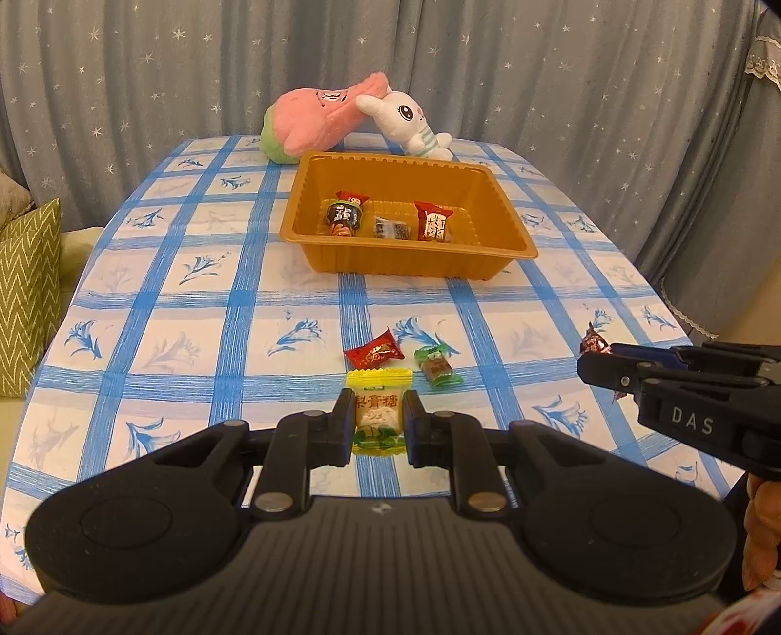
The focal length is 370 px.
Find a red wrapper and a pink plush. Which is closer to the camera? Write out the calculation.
Red wrapper: at (370, 355), depth ≈ 31.1 cm
Pink plush: at (307, 117), depth ≈ 53.5 cm
Compare the depths: 31.1 < 53.5
Closer to the camera: red wrapper
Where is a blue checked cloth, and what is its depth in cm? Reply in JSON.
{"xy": [199, 320], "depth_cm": 33.4}
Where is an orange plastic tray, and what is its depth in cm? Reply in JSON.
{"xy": [489, 234], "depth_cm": 45.8}
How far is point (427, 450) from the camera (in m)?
0.09
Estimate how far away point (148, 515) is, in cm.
4.8
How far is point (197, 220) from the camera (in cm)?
45.4
